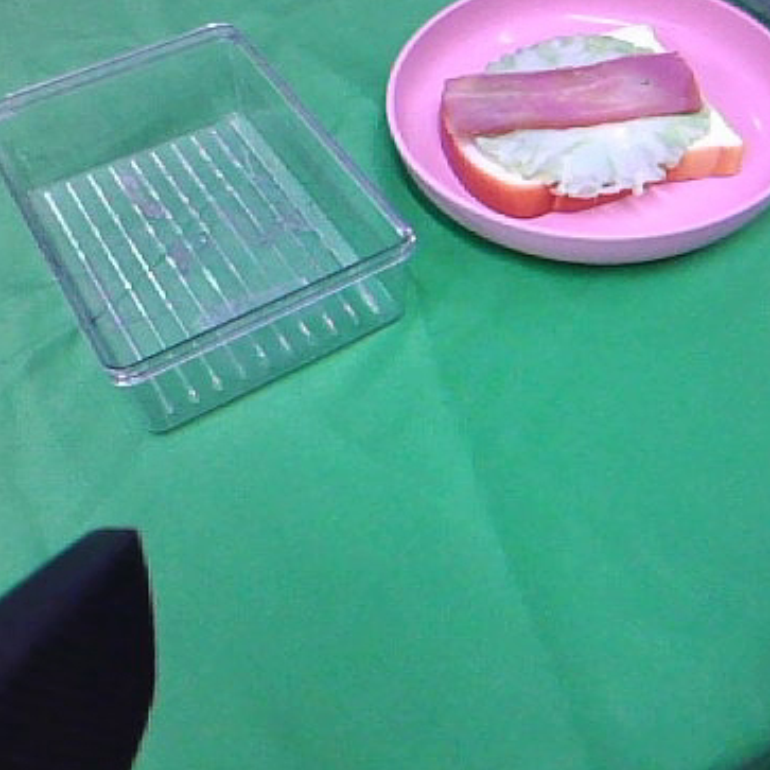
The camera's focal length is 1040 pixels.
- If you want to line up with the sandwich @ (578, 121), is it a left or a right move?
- right
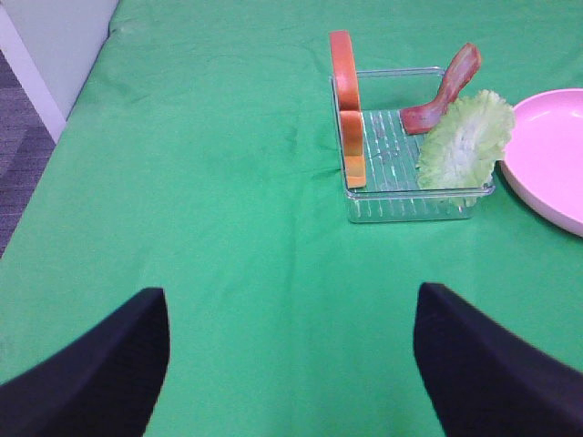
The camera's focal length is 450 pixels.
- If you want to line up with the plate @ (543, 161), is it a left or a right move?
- right
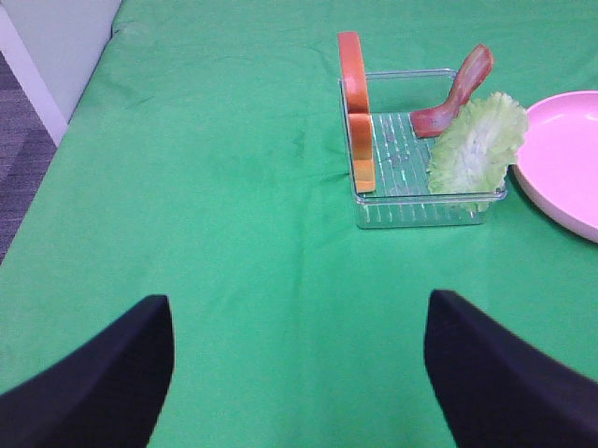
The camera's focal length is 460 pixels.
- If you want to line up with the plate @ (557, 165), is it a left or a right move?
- right
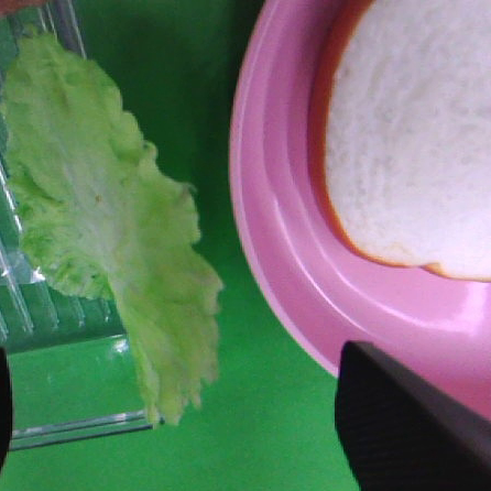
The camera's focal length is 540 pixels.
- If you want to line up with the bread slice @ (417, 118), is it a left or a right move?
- right
